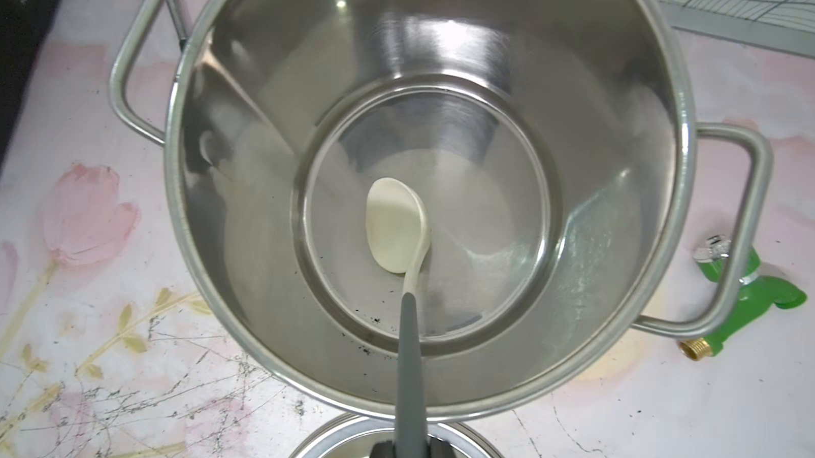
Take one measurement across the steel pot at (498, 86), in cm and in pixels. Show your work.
Real size ≈ 28.2 cm
Opposite edges: (167, 193), (764, 193)
Apparent size = 764 − 167 = 597 px
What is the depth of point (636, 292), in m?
0.16
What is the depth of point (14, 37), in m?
0.36
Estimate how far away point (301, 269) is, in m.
0.33
